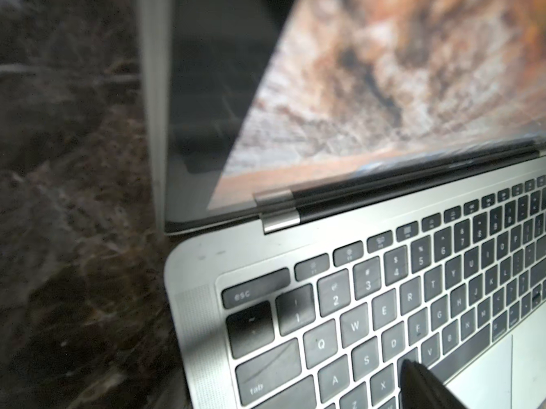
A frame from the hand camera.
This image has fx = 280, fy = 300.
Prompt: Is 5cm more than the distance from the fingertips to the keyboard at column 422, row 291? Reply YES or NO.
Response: NO

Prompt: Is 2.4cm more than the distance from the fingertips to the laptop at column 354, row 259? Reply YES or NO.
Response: NO

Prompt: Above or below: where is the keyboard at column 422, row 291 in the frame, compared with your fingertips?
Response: above

